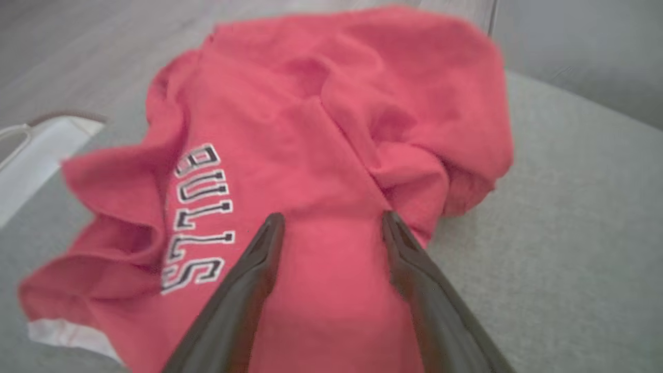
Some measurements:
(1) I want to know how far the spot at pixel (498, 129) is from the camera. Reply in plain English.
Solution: The spot at pixel (498, 129) appears at a camera distance of 3.9 inches.
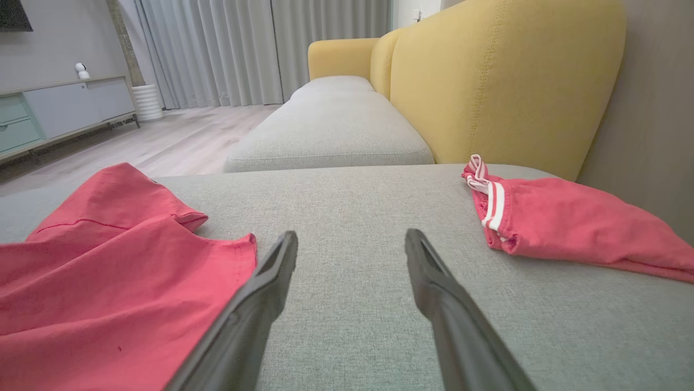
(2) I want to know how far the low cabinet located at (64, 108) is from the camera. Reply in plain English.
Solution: The low cabinet located at (64, 108) appears at a camera distance of 76.3 inches.
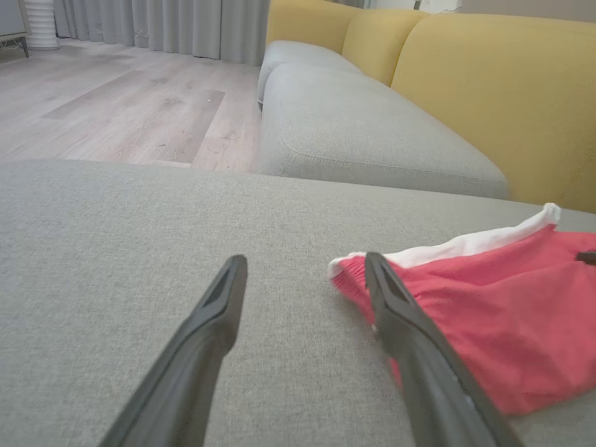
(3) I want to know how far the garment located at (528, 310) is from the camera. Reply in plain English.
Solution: The garment located at (528, 310) appears at a camera distance of 8.3 inches.
